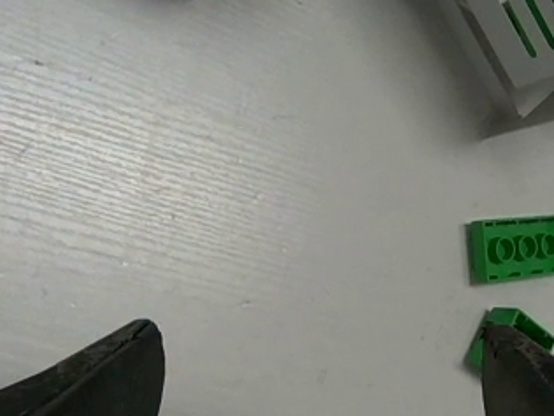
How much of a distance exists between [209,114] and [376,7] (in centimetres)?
10.3

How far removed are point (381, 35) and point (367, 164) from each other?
0.064 meters

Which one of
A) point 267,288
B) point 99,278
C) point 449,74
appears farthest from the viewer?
point 449,74

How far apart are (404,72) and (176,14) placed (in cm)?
11.4

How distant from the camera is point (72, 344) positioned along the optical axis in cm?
26.5

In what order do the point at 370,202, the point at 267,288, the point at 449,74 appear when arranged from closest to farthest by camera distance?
the point at 267,288
the point at 370,202
the point at 449,74

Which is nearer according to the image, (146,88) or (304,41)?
(146,88)

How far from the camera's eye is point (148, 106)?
0.940 ft

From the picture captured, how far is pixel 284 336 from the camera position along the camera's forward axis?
0.301m

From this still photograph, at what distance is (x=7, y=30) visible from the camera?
26.8cm

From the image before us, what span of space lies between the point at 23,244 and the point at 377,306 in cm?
15.6

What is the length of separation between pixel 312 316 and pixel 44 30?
0.519 ft

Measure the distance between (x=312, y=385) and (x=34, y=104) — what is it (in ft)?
0.531

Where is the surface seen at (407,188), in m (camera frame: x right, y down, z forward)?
(0.064, -0.009, 0.335)

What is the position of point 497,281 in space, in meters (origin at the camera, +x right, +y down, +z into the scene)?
(0.112, 0.037, 0.340)

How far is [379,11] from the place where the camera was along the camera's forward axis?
0.337 m

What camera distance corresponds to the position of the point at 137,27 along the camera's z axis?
288 mm

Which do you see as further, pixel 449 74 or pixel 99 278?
pixel 449 74

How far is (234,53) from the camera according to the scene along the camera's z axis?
0.997 ft

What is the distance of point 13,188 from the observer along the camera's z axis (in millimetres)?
263

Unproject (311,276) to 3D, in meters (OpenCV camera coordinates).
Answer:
(0.016, 0.031, 0.309)

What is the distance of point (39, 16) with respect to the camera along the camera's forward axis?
27.3 centimetres

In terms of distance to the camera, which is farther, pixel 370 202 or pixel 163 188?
pixel 370 202
